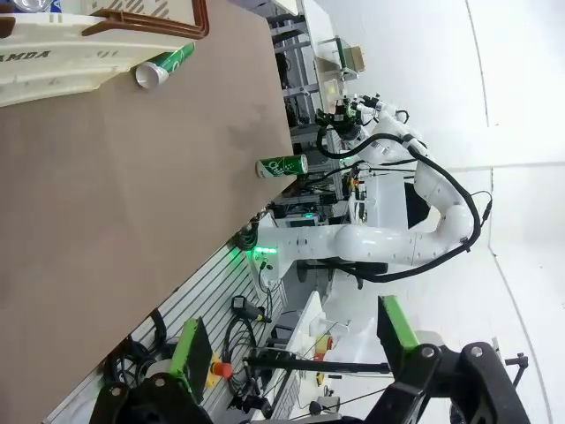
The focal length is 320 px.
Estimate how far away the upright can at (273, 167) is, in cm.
88.6
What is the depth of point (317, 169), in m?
2.726
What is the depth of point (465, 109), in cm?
303.8
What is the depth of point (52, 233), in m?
0.320
